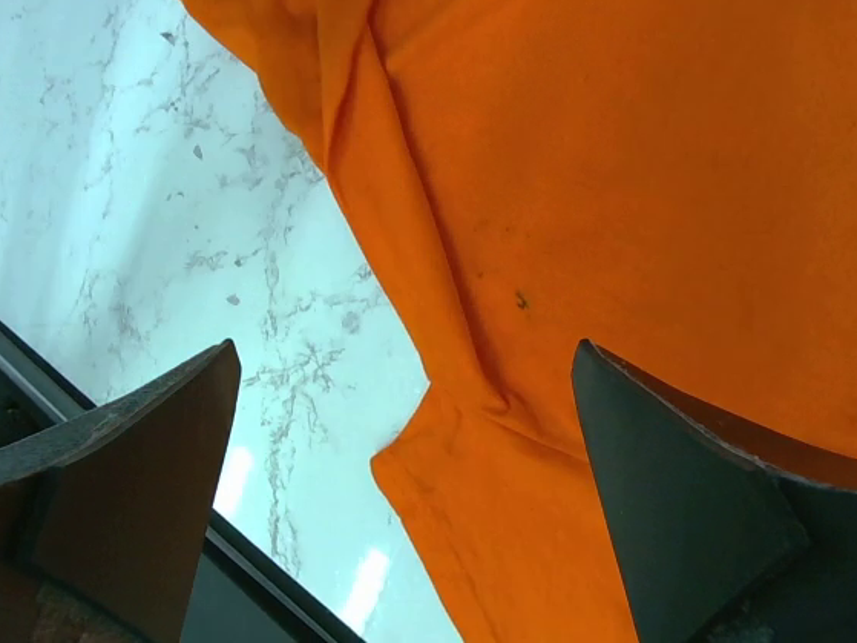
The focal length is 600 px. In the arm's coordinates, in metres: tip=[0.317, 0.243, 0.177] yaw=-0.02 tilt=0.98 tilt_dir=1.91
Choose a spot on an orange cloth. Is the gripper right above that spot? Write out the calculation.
Orange cloth: at (609, 125)
Where the gripper would land: (560, 326)
Offset right in the image ≈ 0.025 m
Offset up in the image ≈ 0.095 m
Image right, in the arm's axes = (cos(yaw), sin(yaw)) = (cos(-0.02), sin(-0.02)) = (1.000, -0.020)
Image up, in the arm's axes = (-sin(yaw), cos(yaw)) = (0.020, 1.000)
Move = offset right * image right + offset up * image up = 0.025 * (1.000, -0.020) + 0.095 * (0.020, 1.000) = (0.027, 0.095) m
Target = tip + move = (0.317, 0.243) + (0.027, 0.095) = (0.344, 0.338) m
Distance to move = sqrt(0.027^2 + 0.095^2) = 0.099 m
Lined up (within 0.02 m)? 0.099 >= 0.02, so no
